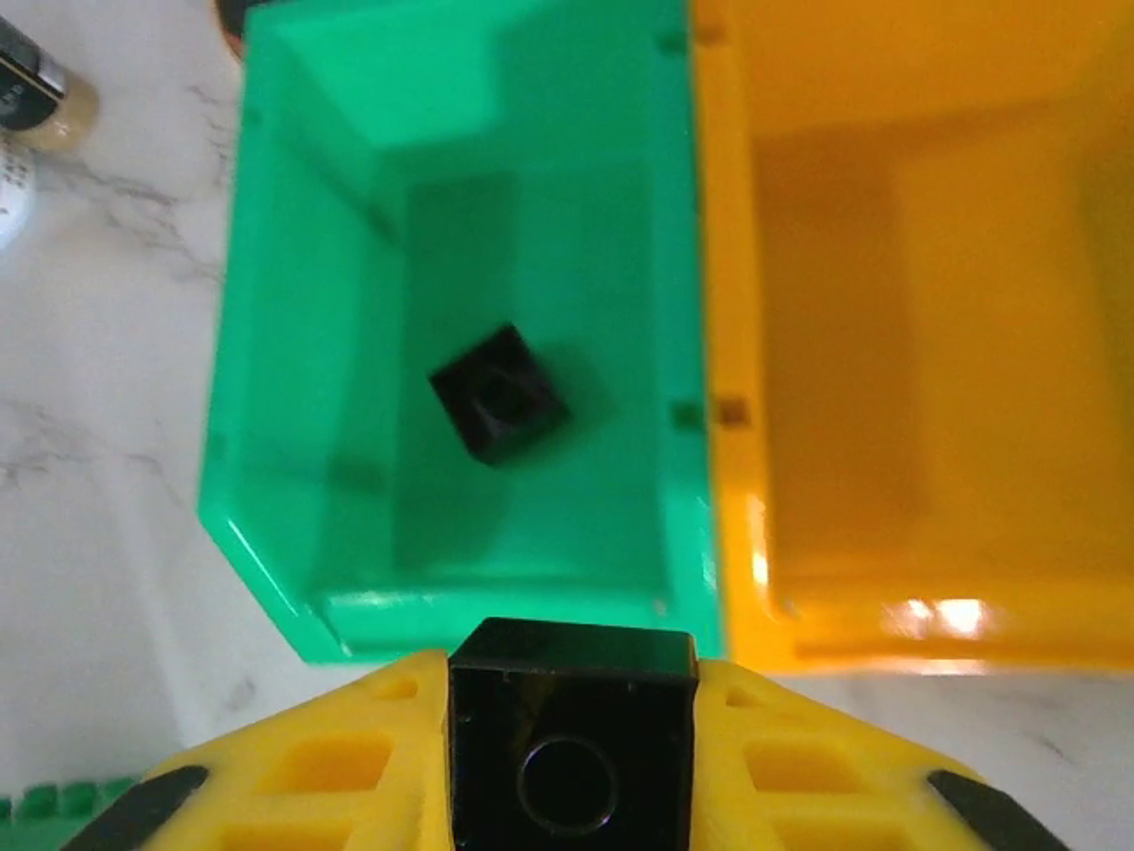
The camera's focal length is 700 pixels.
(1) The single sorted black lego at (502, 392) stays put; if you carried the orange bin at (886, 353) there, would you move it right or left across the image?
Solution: Left.
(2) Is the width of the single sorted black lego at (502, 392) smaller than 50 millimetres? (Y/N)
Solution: Y.
